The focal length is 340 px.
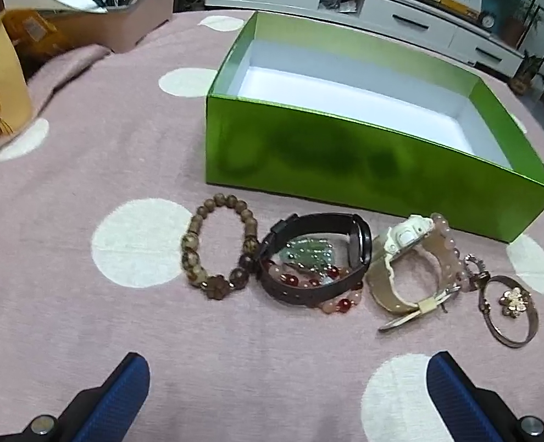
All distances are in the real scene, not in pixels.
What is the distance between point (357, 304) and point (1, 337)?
22.2 cm

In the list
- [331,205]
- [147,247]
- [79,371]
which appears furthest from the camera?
[331,205]

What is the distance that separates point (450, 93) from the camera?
355 mm

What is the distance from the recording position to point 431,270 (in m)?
0.22

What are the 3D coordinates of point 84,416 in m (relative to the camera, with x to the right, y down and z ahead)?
(-0.049, 0.048, 0.066)

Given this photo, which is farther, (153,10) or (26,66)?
(153,10)

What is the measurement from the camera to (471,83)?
1.107ft

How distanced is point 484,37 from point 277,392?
2334 mm

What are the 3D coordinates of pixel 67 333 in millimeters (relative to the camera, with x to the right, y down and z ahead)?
(-116, 59, 157)

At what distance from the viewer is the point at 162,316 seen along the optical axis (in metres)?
0.17

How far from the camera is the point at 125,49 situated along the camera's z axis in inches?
14.67

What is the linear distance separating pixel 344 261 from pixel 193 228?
9.9cm

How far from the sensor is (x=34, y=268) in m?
0.18

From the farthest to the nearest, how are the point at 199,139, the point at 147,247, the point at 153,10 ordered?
the point at 153,10 → the point at 199,139 → the point at 147,247

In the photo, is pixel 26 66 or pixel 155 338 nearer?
pixel 155 338

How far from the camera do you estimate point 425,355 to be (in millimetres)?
180

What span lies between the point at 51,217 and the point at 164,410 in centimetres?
15.4

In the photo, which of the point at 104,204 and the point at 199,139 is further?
the point at 199,139

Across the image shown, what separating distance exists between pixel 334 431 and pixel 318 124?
0.17 meters

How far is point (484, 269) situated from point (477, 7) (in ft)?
7.83

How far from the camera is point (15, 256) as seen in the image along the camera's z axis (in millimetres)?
179

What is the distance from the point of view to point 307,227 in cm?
21.4

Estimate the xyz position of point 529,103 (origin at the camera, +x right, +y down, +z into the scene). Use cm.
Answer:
(199.6, -100.3, 196.8)
